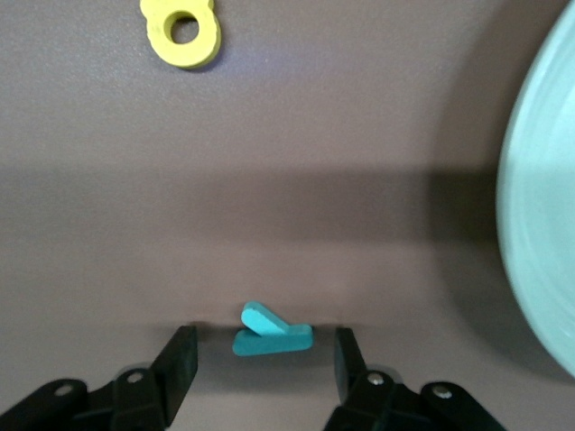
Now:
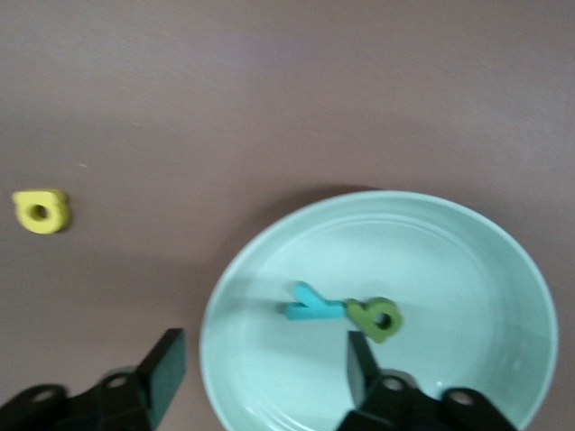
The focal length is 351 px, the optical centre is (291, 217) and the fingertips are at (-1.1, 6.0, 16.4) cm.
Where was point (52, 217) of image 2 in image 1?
[201, 36]
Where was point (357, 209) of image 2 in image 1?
out of view
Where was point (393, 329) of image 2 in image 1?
out of view
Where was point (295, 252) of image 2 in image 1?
out of view
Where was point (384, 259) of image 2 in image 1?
out of view
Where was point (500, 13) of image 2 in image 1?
out of view
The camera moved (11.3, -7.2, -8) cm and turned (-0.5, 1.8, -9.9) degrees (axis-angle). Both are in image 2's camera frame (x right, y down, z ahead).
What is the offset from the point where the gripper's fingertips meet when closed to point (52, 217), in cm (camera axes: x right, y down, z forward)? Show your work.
Same point in image 1: (201, 36)
Lens distortion: small
With the camera's turn undone = (201, 36) rotated by (0.5, -1.8, 9.9) degrees = (222, 17)
Parallax in y = 17 - 217 = -200 px
Pixels from centre = 17 - 217 = -200 px
Depth = (focal length * move down - pixels from centre * move ahead) / parallax = (351 * (-7.2) - (-200) * (-8)) / (-200) = (-2527.2 - 1600) / (-200) = -4127.2 / (-200) = 20.6 cm
Right of the camera ~ -14.2 cm
Down from the camera ~ 0.0 cm
From the fingertips = (right, down, depth) - fingertips = (-14.2, 0.0, 20.6) - (-1.1, 6.0, 16.4) = (-13.1, -6.0, 4.2) cm
Between the fingers? no
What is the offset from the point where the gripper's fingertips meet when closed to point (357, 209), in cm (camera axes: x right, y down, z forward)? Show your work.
Same point in image 1: out of view, so can't triangulate
Depth ~ 18.7 cm
Right of the camera = (x - centre x) * depth / focal length = (357 - 291) * 18.7 / 351 = 3.5 cm
Down from the camera = (y - centre y) * depth / focal length = (209 - 217) * 18.7 / 351 = -0.4 cm
From the fingertips = (right, down, depth) - fingertips = (3.5, -0.4, 18.7) - (-1.1, 6.0, 16.4) = (4.6, -6.4, 2.3) cm
Between the fingers? no
